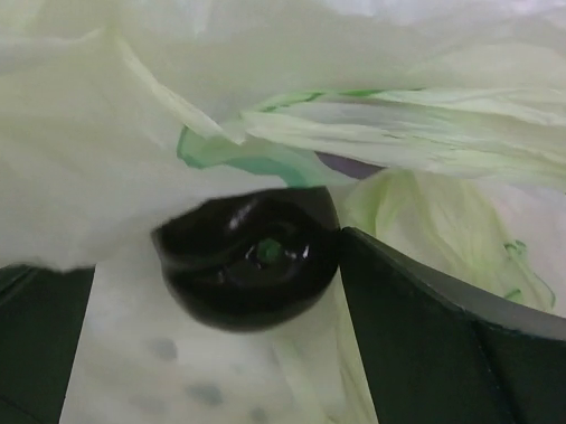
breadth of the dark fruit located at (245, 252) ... 0.06 metres
